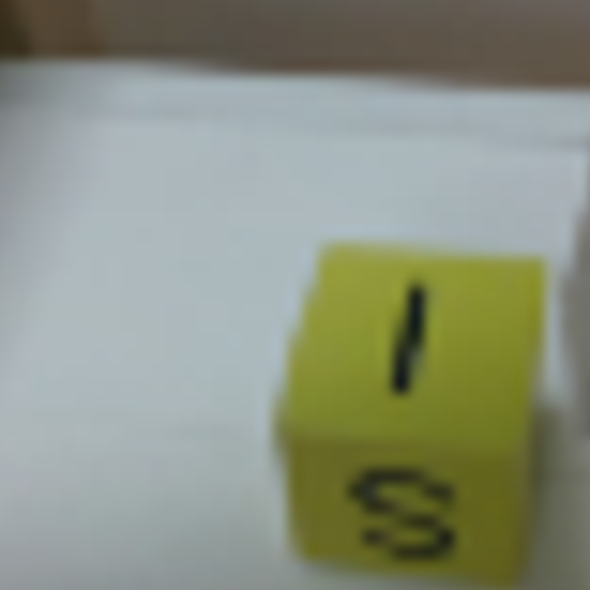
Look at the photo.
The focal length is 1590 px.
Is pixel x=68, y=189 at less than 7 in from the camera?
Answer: Nope
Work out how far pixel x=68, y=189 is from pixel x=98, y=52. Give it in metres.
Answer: Around 0.080 m
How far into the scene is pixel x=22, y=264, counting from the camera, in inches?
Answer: Around 10.6 in
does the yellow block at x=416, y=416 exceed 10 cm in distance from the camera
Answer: Yep
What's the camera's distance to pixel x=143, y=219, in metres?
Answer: Around 0.274 m
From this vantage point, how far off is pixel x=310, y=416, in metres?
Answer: Around 0.201 m
